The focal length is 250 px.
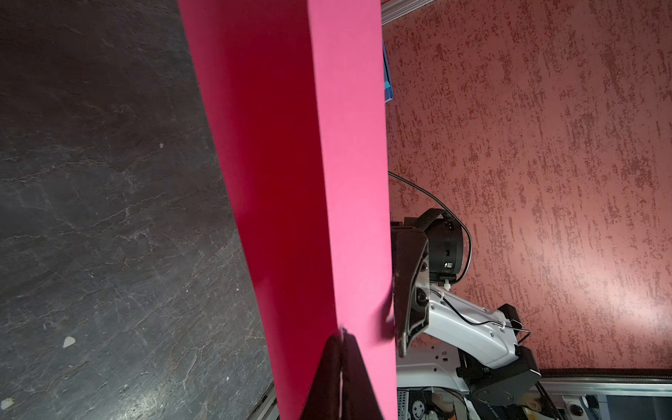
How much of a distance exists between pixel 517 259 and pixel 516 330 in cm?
35.1

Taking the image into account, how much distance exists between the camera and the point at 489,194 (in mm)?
674

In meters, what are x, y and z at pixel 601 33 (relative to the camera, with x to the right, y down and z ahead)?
(0.607, -0.378, 0.551)

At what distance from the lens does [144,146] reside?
1.147 feet

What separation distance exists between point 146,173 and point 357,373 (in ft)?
1.283

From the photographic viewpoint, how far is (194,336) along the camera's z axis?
0.366 m

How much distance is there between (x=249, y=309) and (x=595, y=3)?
96.8cm

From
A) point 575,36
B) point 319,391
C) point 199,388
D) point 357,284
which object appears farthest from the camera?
point 575,36

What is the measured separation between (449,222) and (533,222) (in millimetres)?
561

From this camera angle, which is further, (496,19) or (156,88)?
(496,19)

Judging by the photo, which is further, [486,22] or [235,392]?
[486,22]

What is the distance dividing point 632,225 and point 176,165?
977 mm

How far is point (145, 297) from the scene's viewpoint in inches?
12.54

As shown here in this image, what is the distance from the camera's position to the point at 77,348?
25.6cm

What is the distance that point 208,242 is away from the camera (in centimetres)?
41.6

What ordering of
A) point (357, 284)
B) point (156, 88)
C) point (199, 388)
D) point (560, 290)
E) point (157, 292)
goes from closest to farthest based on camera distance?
point (357, 284) → point (157, 292) → point (199, 388) → point (156, 88) → point (560, 290)

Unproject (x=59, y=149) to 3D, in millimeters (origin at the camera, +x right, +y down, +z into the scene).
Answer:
(-292, -61, 270)

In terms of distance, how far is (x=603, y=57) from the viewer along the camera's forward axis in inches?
21.87

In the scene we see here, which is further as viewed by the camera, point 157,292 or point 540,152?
point 540,152

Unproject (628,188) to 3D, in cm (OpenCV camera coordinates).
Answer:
(69.2, -4.9, 57.4)

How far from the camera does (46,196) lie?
25.5cm

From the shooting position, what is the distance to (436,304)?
0.347 meters

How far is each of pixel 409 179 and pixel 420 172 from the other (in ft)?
0.114
